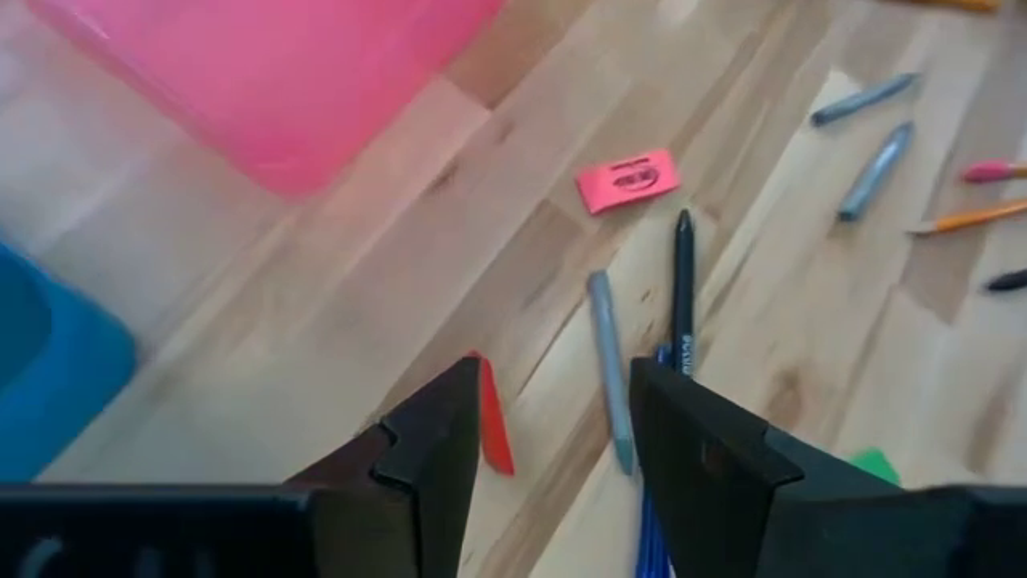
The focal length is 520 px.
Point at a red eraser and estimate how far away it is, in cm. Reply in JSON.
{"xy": [639, 177], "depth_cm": 25.5}
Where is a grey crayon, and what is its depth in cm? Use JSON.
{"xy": [872, 179], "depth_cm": 29.0}
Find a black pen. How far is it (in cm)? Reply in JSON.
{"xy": [682, 323], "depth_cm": 23.9}
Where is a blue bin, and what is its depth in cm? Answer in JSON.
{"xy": [66, 344], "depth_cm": 14.1}
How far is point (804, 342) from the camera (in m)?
0.260
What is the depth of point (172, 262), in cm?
20.3
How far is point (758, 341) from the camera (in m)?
0.254
